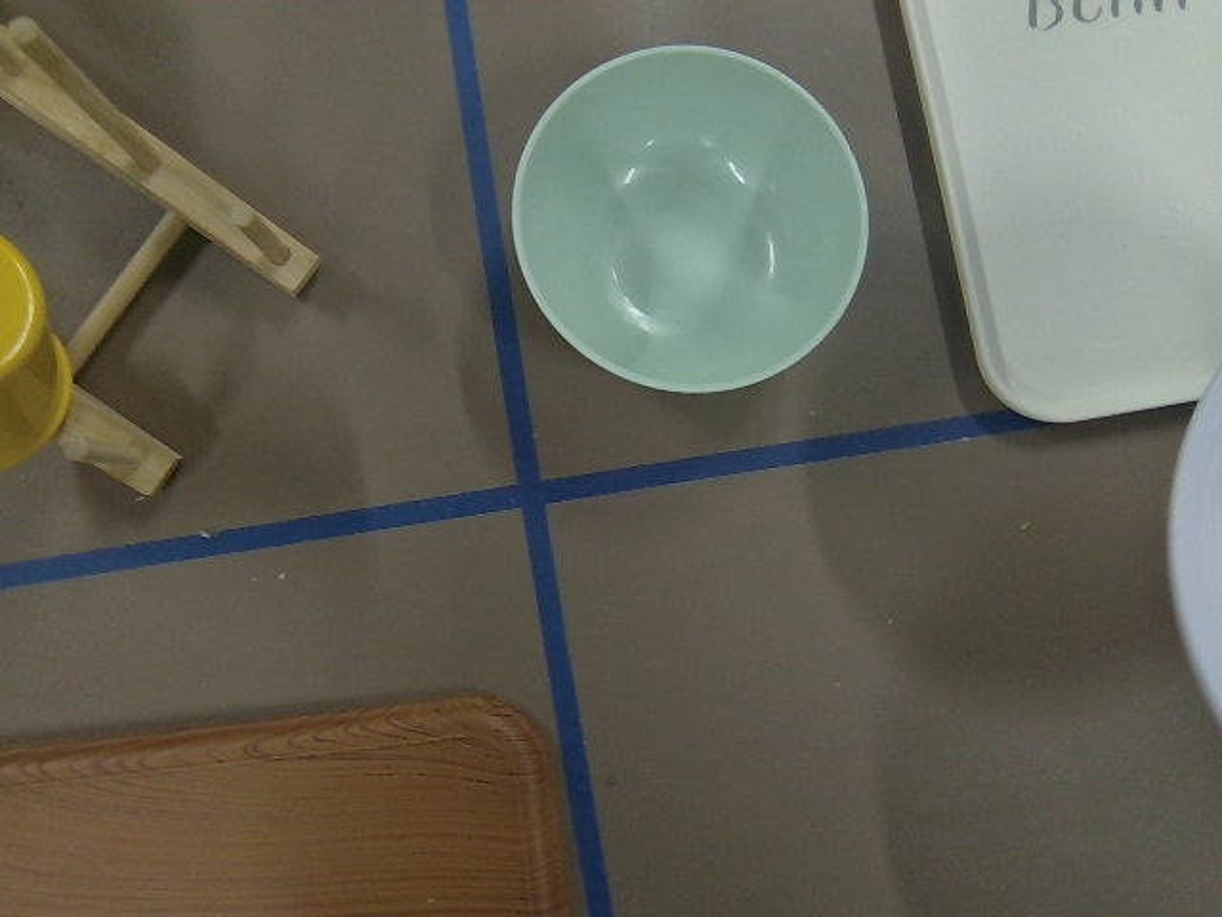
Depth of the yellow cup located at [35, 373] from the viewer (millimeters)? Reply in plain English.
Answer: The yellow cup located at [35, 373] sits 299 millimeters from the camera.
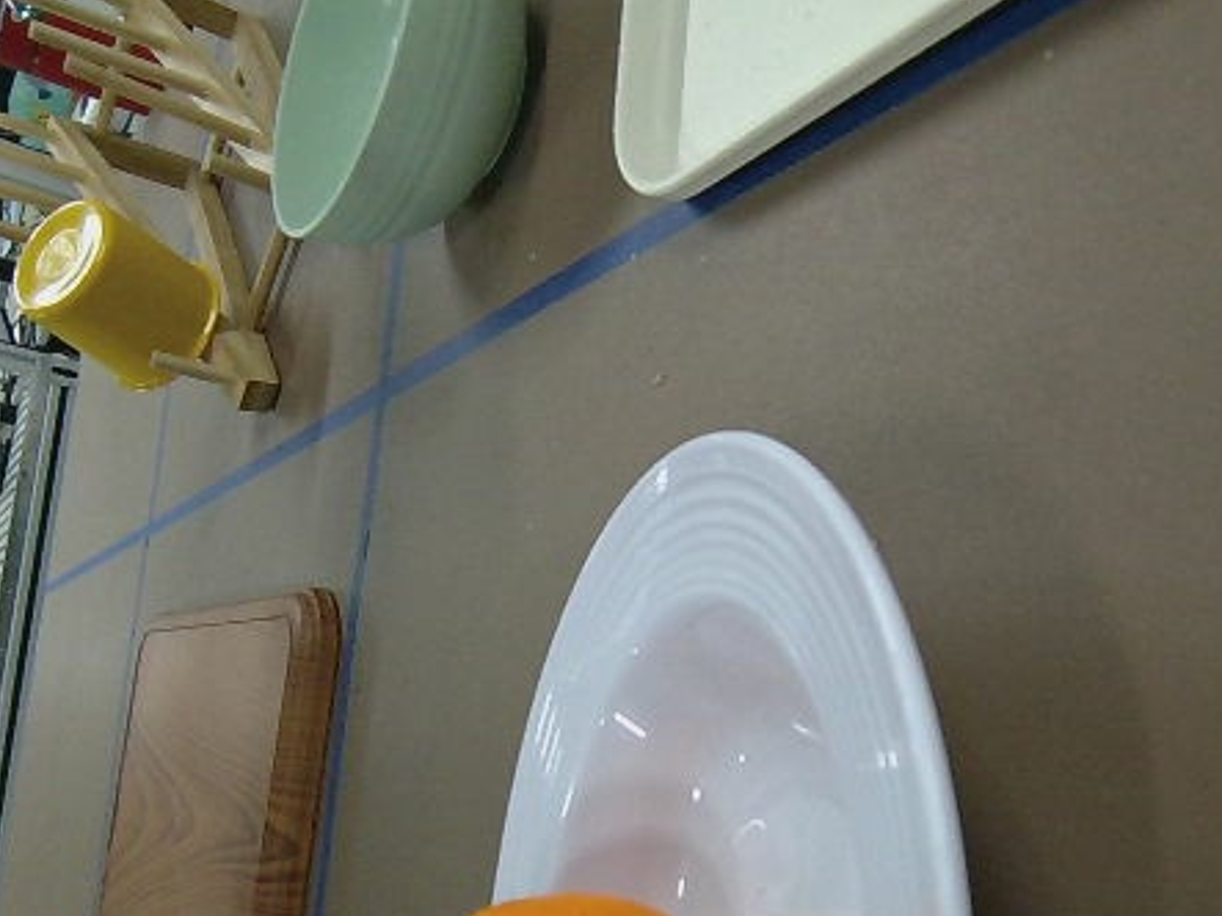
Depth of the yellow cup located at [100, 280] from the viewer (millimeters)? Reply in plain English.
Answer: The yellow cup located at [100, 280] sits 604 millimeters from the camera.
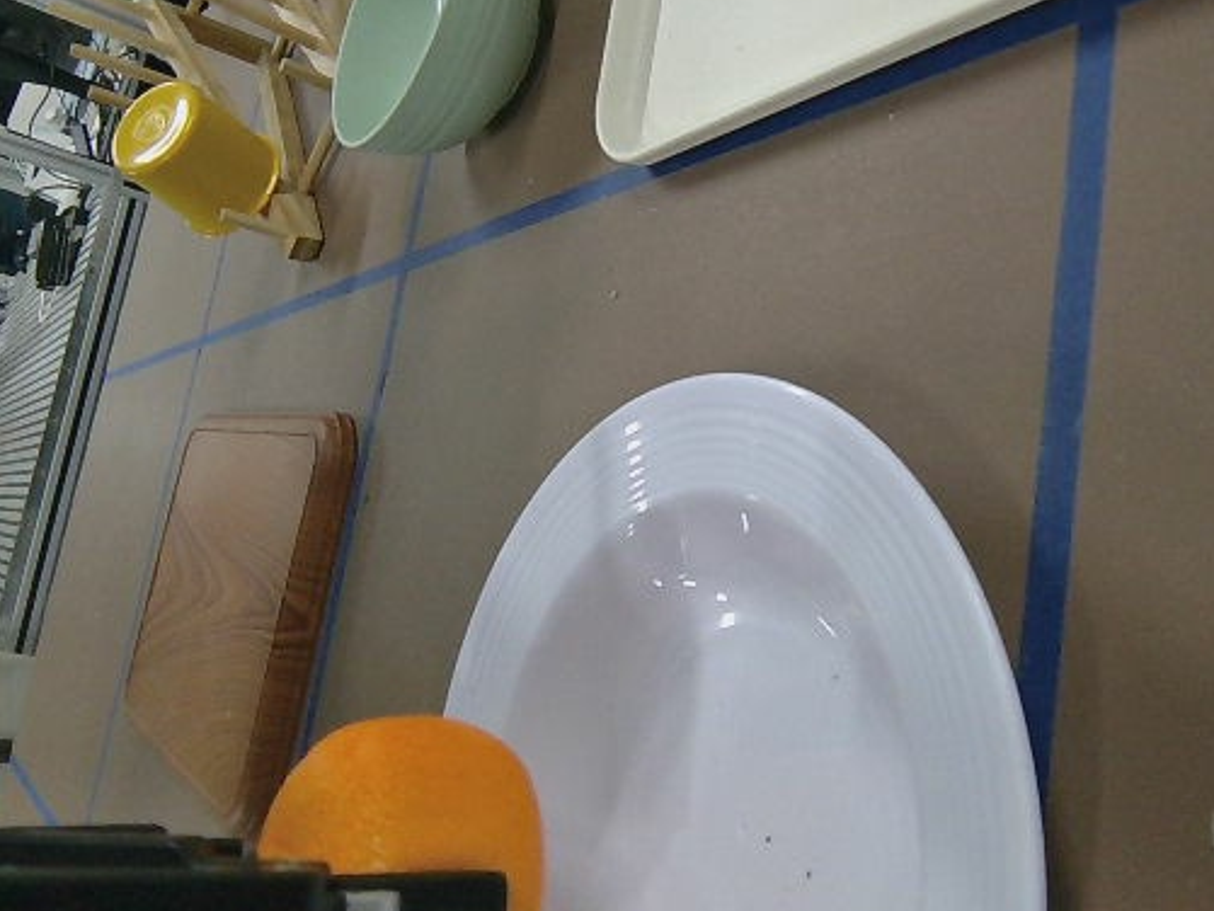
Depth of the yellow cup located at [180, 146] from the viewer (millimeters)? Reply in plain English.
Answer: The yellow cup located at [180, 146] sits 655 millimeters from the camera.
